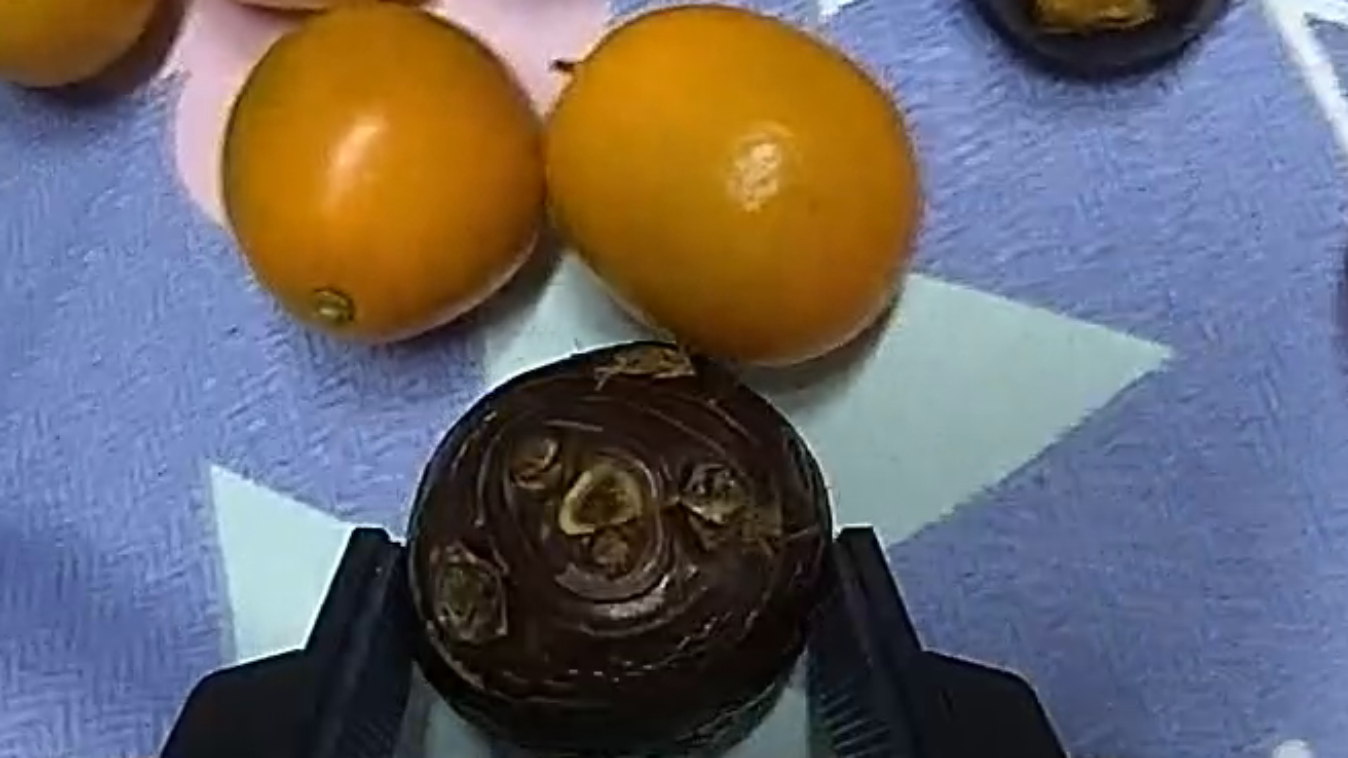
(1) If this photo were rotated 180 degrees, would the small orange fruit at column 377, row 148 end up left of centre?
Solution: no
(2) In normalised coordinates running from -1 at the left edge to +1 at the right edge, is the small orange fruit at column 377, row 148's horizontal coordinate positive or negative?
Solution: negative
